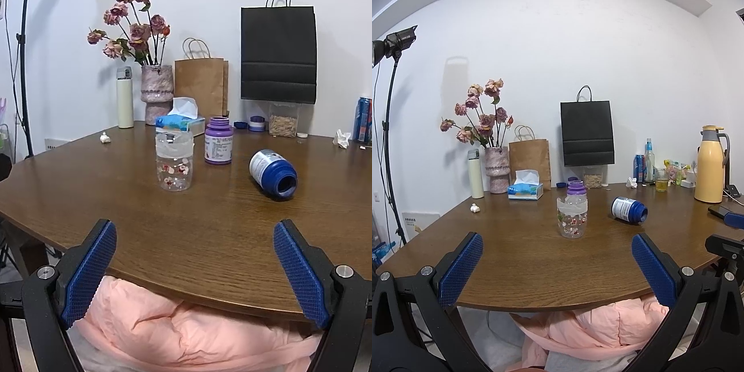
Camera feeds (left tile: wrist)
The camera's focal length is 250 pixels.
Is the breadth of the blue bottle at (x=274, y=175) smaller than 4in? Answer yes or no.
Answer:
yes
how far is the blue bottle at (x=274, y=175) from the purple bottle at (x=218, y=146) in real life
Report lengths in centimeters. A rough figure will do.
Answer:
My estimate is 18cm.
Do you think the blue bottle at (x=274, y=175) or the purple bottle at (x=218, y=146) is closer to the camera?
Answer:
The nearer one is the blue bottle.
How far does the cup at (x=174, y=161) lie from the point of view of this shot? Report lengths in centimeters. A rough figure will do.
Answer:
Close to 40cm.
